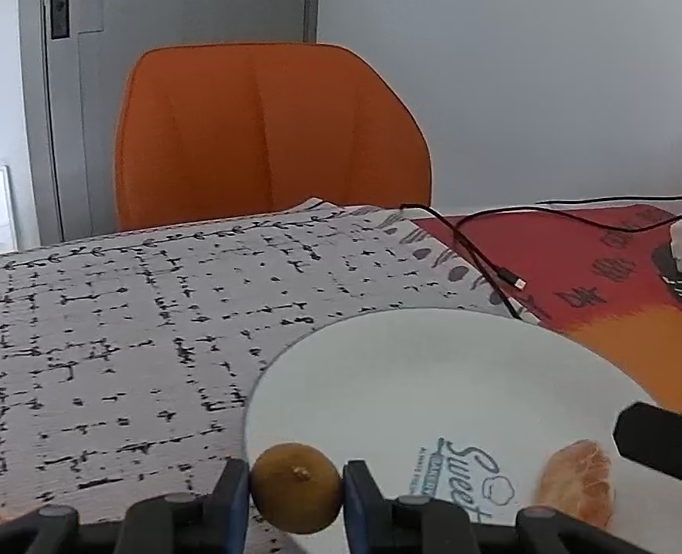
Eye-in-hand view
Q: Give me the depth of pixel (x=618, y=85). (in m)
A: 0.823
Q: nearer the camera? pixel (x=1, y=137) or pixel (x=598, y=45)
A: pixel (x=598, y=45)
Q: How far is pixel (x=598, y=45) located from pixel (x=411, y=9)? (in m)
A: 0.562
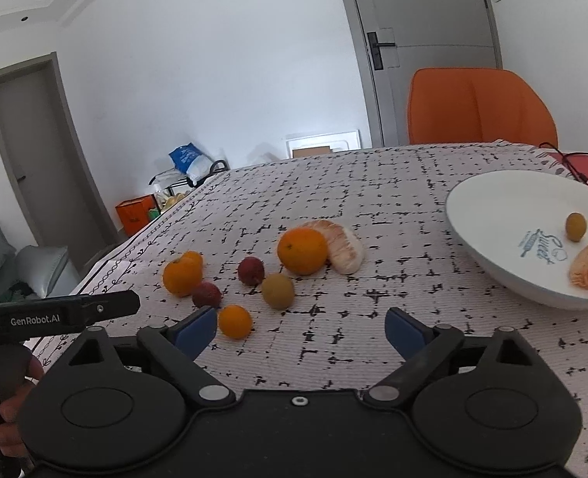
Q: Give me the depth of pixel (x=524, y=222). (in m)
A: 0.218
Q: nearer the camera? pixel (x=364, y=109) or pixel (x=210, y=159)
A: pixel (x=364, y=109)
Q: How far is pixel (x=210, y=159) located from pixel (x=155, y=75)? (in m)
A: 0.805
